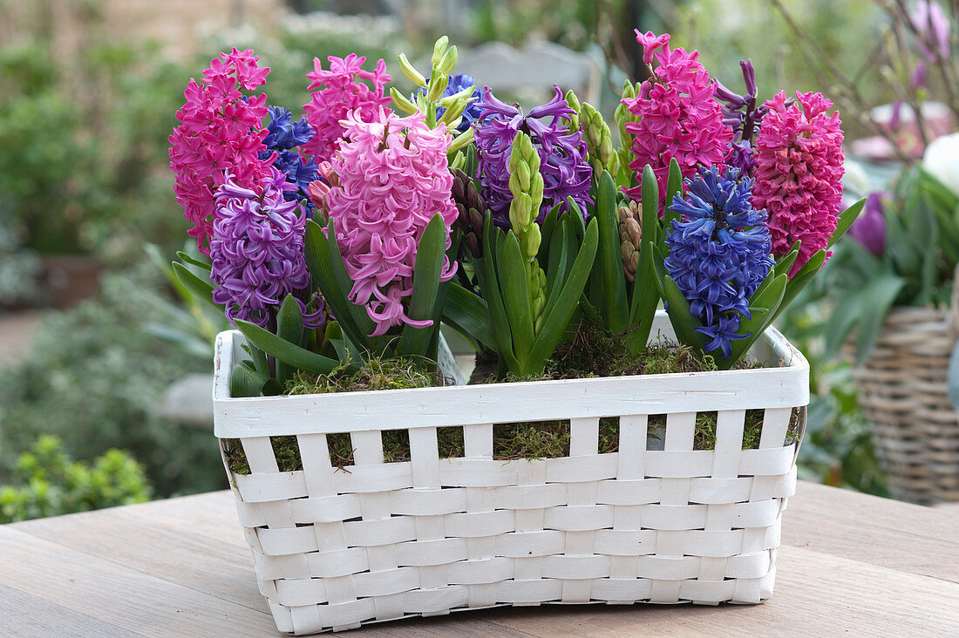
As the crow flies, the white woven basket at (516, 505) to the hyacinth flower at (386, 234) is 7.3 in.
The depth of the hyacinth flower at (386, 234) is 32.0 in.
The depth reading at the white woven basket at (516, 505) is 34.0 in.
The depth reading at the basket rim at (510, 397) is 32.9 in.
